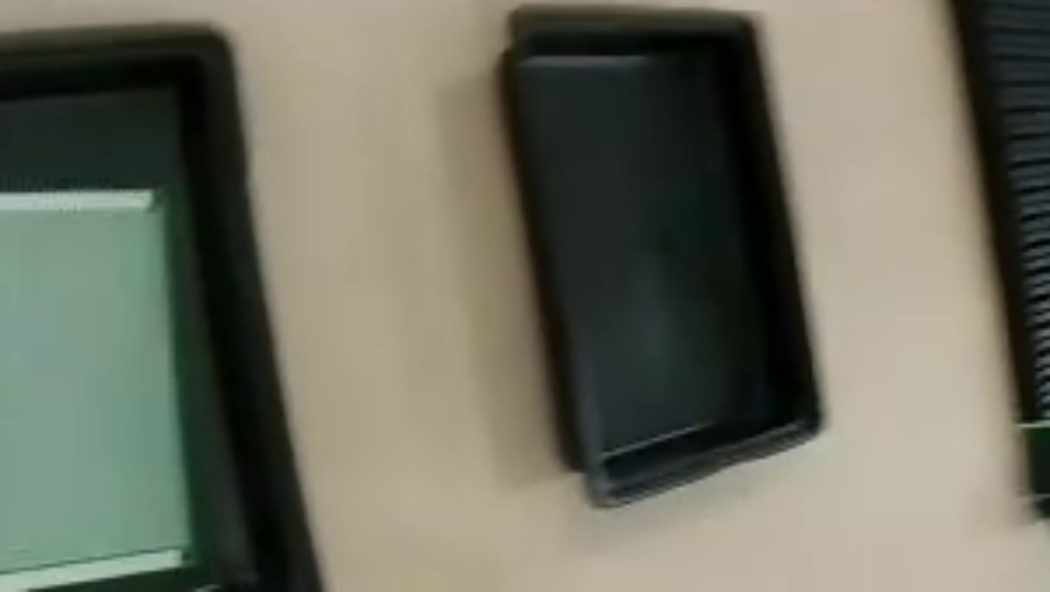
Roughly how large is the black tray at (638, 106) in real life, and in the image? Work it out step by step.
Physical span ≈ 18.7 cm
Edges: (622, 13), (699, 472)
Span in pixels = √((699 − 622)² + (472 − 13)²) = 465 px
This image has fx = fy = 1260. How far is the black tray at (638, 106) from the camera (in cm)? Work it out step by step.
Depth = focal length × physical span ÷ span in pixels = 1260 × 18.7 ÷ 465 = 50.7 cm
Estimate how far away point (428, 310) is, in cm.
45.0
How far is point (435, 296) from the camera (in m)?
0.45
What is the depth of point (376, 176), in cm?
43.3
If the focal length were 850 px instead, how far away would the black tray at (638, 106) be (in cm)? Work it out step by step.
Depth = focal length × physical span ÷ span in pixels = 850 × 18.7 ÷ 465 = 34.2 cm
